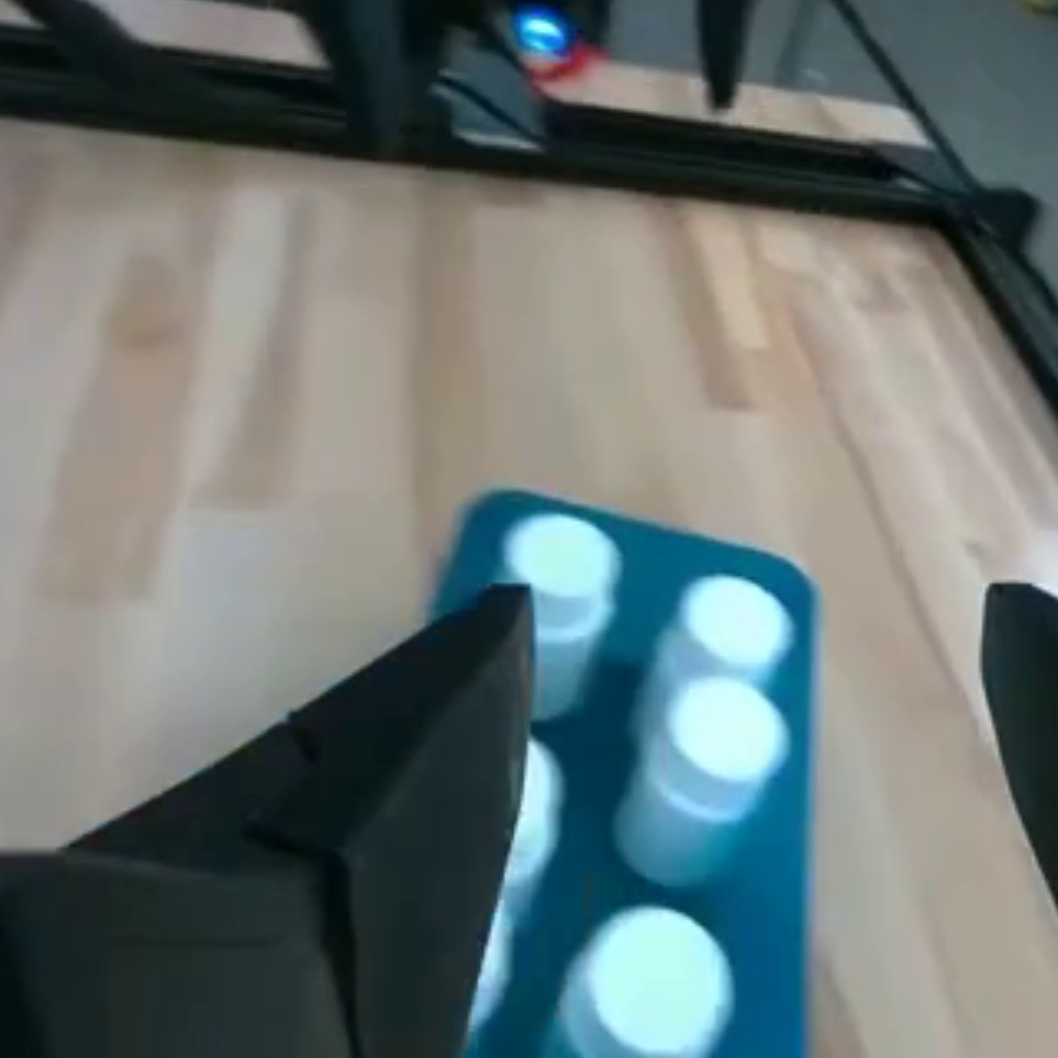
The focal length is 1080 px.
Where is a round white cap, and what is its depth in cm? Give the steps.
Position in the image: (647, 997)
Endpoints: (575, 982), (730, 982)
Apparent span = 730 - 575 = 155 px
True span: about 3.9 cm
Depth = focal length * true span / apparent span = 1080 * 3.9 / 155 = 27.2 cm
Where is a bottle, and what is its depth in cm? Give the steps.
Position in the image: (713, 749)
Endpoints: (642, 750), (751, 812)
Apparent span = sqrt((751 - 642)^2 + (812 - 750)^2) = 125 px
True span: about 3.8 cm
Depth = focal length * true span / apparent span = 1080 * 3.8 / 125 = 32.8 cm
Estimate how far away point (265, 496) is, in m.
0.44
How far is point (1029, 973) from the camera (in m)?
0.37
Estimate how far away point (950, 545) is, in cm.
51.4
